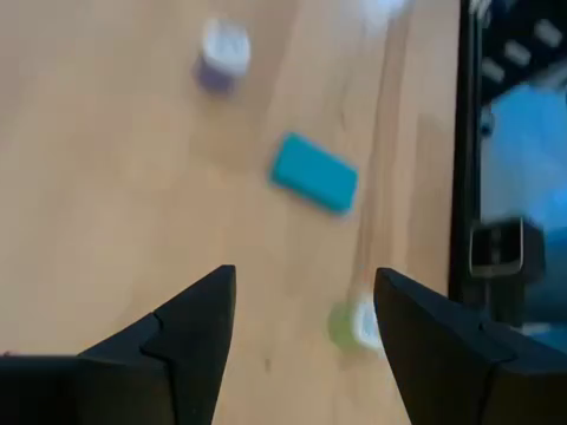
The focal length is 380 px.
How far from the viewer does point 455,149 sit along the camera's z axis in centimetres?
39.4

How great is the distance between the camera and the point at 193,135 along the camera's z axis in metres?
0.267

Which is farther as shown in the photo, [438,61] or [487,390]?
[438,61]

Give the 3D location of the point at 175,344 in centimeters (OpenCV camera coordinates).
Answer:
(-1.8, 2.2, 6.2)

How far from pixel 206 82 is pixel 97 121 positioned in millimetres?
78

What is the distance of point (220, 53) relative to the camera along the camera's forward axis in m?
0.254

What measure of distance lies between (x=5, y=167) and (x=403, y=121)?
12.67 inches

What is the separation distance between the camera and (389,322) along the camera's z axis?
9.5cm

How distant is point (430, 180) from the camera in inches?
14.19

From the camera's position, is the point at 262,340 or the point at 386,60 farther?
the point at 386,60

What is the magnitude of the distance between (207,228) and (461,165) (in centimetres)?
26.5

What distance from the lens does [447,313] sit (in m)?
0.076

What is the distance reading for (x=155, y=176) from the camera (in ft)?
0.807

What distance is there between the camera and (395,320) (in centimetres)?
9.2

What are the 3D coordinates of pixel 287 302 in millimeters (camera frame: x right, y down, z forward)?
(3, 61, 259)

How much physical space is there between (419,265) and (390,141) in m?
0.115

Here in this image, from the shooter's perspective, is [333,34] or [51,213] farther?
[333,34]
